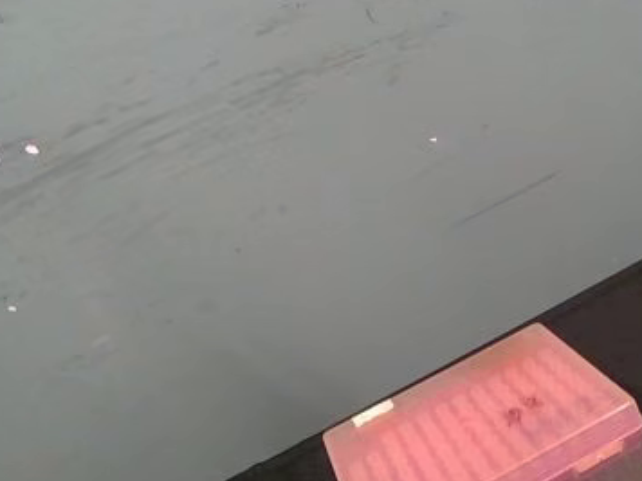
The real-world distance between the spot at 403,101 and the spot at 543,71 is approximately 136 mm.
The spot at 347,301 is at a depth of 660 mm.
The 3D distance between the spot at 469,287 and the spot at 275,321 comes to 187 mm.
